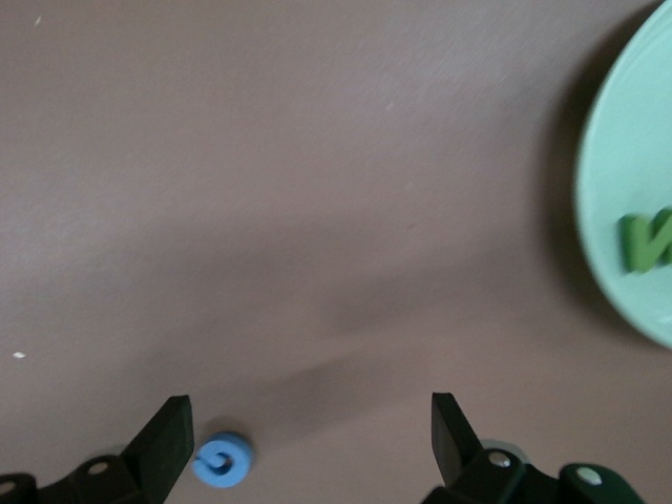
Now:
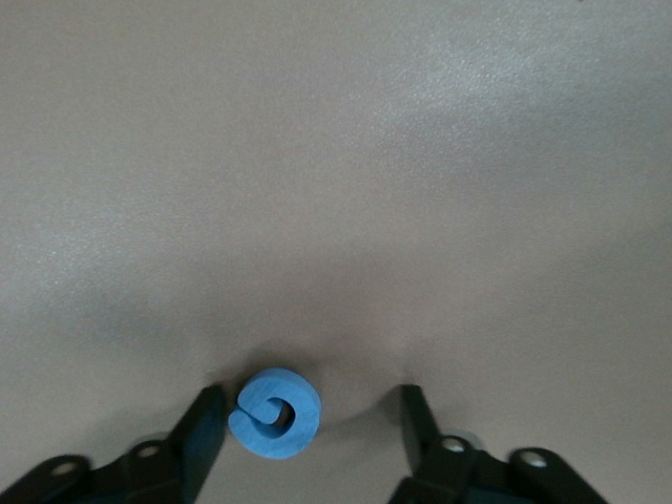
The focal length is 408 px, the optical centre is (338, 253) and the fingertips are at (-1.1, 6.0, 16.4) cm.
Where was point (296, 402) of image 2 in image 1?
[234, 455]
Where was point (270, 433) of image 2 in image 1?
[217, 472]
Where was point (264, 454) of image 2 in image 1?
[214, 485]
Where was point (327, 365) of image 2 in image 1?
[269, 428]
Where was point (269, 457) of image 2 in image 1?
[217, 487]
